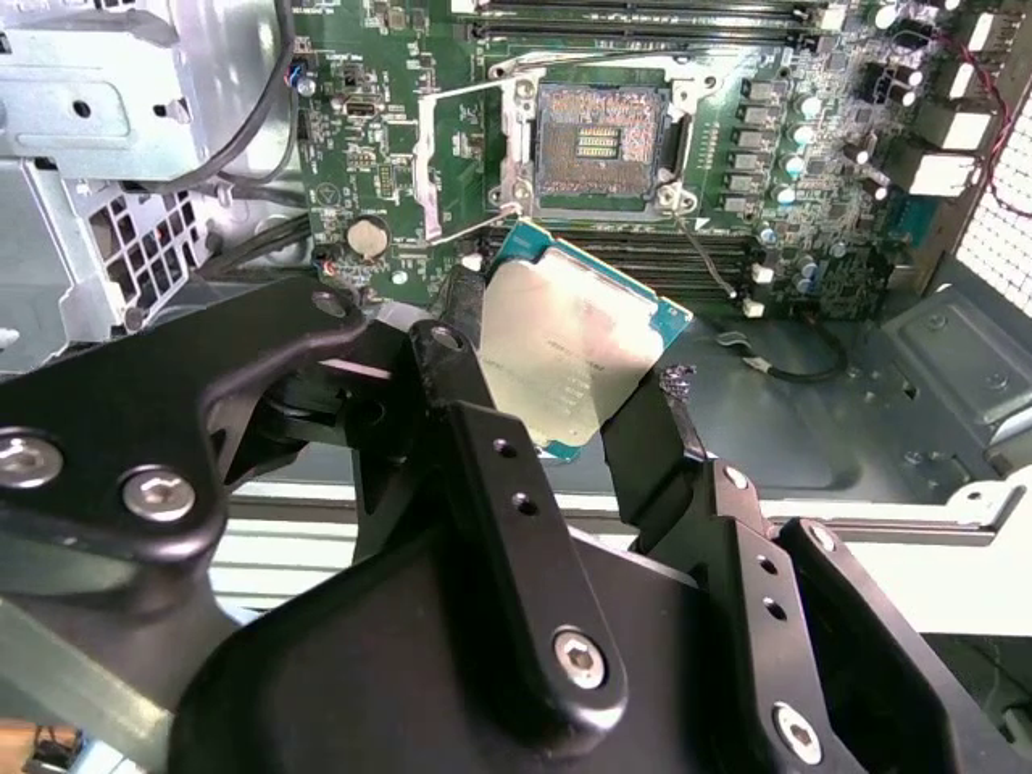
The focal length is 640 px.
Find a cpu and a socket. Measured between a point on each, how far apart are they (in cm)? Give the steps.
Cpu: at (573, 345), depth ~ 14.2 cm
Socket: at (597, 136), depth ~ 29.5 cm
Offset in the image plane ~ 10.9 cm
Depth offset = 29.5 - 14.2 = 15.3 cm
Distance = sqrt(offset in the image plane**2 + depth offset**2) = sqrt(10.9**2 + 15.3**2) = 18.8 cm
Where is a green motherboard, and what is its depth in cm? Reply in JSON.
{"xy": [807, 179], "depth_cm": 30.6}
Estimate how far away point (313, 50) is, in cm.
28.0
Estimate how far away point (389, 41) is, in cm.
27.7
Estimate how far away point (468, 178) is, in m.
0.311
